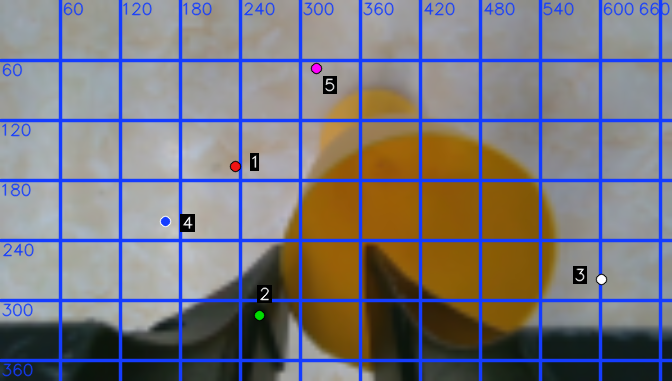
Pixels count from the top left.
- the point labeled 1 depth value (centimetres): 28.6
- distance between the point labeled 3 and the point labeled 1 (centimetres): 28.8
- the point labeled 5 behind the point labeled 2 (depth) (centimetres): 18.0
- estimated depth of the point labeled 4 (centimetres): 30.0
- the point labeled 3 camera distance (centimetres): 27.5
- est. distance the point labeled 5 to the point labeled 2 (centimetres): 21.4
